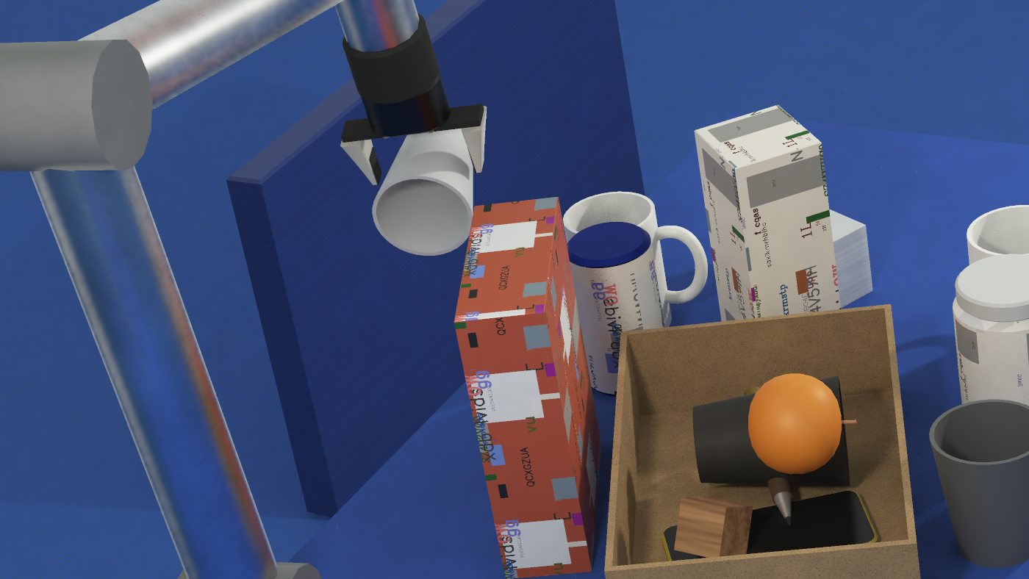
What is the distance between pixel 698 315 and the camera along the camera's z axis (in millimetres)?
2079

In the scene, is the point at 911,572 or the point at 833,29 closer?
the point at 911,572

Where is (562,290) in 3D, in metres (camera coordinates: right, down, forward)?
(0.033, 0.001, 1.803)

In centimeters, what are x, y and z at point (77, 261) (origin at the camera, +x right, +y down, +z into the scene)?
(-24.3, -1.5, 144.3)

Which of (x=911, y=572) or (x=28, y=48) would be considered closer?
(x=28, y=48)

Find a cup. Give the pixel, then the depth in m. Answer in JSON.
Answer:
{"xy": [425, 202], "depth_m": 1.977}

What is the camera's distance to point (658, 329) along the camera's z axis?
6.306 feet

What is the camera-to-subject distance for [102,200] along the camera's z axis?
1.42 m

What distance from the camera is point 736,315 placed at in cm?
199.6

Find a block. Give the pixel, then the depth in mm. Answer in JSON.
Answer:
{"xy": [713, 527], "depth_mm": 1738}

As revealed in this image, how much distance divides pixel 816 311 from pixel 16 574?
1.73 metres

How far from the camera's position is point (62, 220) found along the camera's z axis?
1425 mm

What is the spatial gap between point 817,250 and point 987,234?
0.417ft

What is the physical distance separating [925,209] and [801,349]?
0.30 metres

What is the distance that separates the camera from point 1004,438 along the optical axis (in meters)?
1.75

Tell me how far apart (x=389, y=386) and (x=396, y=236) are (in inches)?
57.97

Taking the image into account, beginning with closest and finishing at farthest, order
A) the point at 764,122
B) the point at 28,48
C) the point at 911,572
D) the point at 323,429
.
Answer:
the point at 28,48 → the point at 911,572 → the point at 764,122 → the point at 323,429

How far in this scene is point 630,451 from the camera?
6.094ft

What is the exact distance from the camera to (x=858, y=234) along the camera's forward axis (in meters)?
2.04
